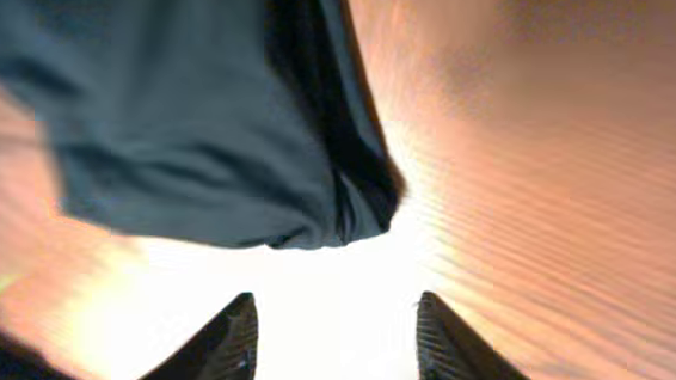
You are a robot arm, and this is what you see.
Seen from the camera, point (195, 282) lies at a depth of 0.253 m.
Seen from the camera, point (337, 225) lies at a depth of 0.205 m.
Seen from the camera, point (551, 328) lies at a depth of 0.208 m.
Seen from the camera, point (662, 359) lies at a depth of 0.200 m.
